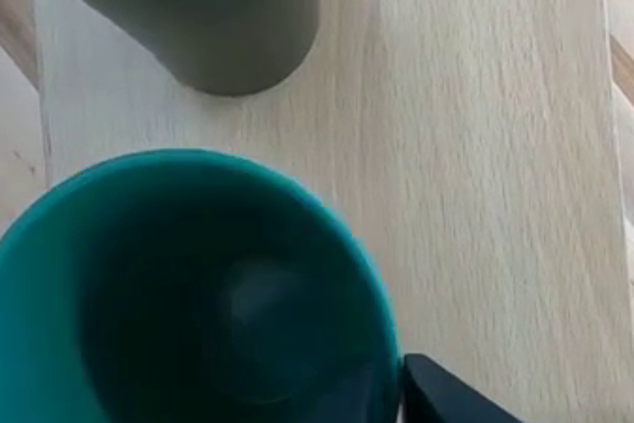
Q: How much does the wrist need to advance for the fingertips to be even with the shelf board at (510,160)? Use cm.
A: 11.4 cm.
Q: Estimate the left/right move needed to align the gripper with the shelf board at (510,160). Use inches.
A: Right 2.0 in.
